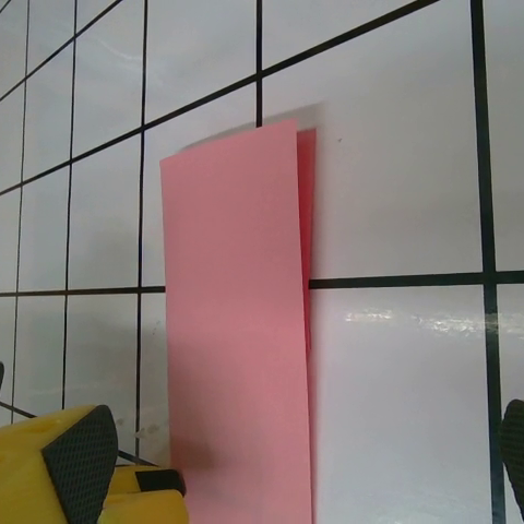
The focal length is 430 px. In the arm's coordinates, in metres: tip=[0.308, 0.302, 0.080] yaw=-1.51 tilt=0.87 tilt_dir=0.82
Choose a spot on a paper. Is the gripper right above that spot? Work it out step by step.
Paper: pixel (236, 328)
Where the gripper would land: (434, 386)
Gap right in the image ≈ -0.096 m
Gap up in the image ≈ 0.020 m
Image right, in the arm's axes = (cos(yaw), sin(yaw)) = (cos(-1.51), sin(-1.51)) = (0.061, -0.998)
Image up, in the arm's axes = (-sin(yaw), cos(yaw)) = (0.998, 0.061)
Move = gap right · image right + gap up · image up = -0.096 · (0.061, -0.998) + 0.020 · (0.998, 0.061) = (0.014, 0.097) m
New position = tip + move = (0.308, 0.302) + (0.014, 0.097) = (0.322, 0.399) m
Length of the move = √(0.014² + 0.097²) = 0.098 m
Lined up (within 0.02 m)? 0.098 ≥ 0.02, so no
